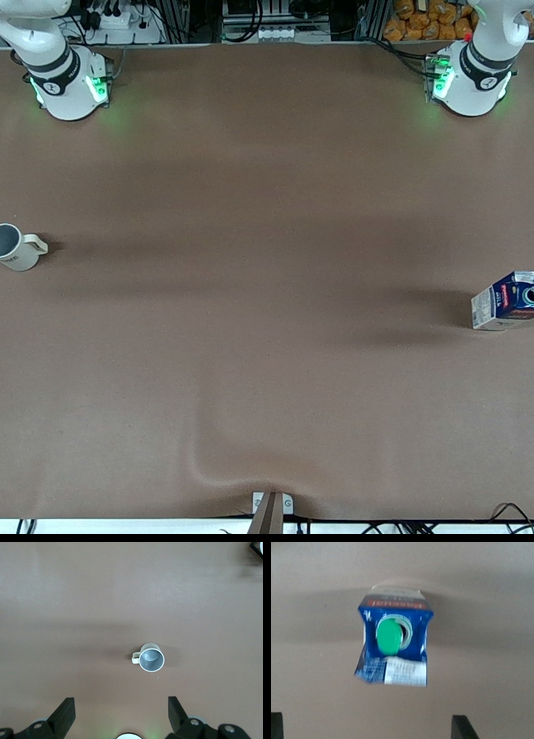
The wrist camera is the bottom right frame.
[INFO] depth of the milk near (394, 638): 0.250 meters.
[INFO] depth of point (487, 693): 0.492 meters.
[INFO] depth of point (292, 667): 0.469 meters.
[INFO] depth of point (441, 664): 0.475 meters.
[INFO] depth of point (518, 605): 0.451 meters.
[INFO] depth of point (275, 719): 0.139 meters.
